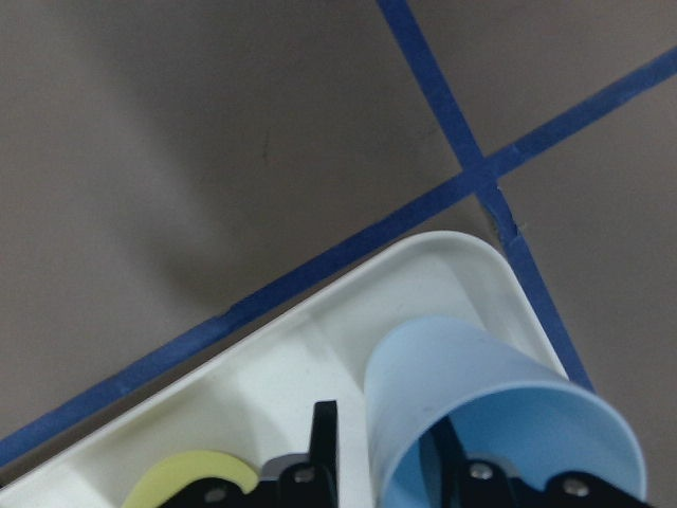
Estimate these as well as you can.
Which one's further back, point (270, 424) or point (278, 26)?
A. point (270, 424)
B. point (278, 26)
A. point (270, 424)

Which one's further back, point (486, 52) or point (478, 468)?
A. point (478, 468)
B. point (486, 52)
B. point (486, 52)

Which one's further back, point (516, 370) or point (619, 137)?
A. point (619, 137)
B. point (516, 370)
A. point (619, 137)

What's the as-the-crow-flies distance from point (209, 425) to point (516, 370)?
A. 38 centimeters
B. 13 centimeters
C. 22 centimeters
B. 13 centimeters

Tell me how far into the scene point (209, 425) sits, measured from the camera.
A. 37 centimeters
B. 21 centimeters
B. 21 centimeters

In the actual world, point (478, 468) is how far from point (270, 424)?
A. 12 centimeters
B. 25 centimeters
A. 12 centimeters

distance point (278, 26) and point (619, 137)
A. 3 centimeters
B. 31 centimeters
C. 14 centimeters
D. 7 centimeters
C. 14 centimeters

